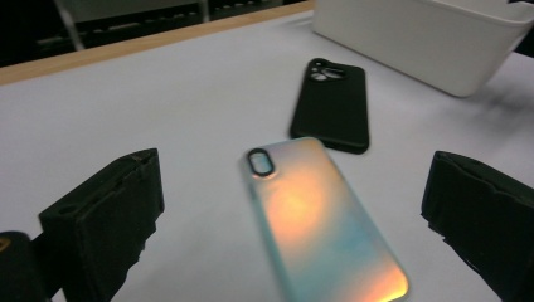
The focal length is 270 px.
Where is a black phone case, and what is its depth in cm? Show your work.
Location: (330, 107)
Endpoints: (299, 96), (367, 113)
Size in the image = √((367 - 299)² + (113 - 96)²) = 70 px
Actual size ≈ 7.5 cm
Distance = focal length · actual size / size in the image = 270 · 7.5 / 70 = 28.9 cm
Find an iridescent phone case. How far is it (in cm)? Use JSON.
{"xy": [321, 220], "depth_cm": 20.4}
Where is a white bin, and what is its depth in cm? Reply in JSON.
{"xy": [427, 43], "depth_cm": 33.0}
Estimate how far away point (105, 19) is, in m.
1.49
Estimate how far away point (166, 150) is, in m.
0.25
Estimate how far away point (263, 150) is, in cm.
25.1
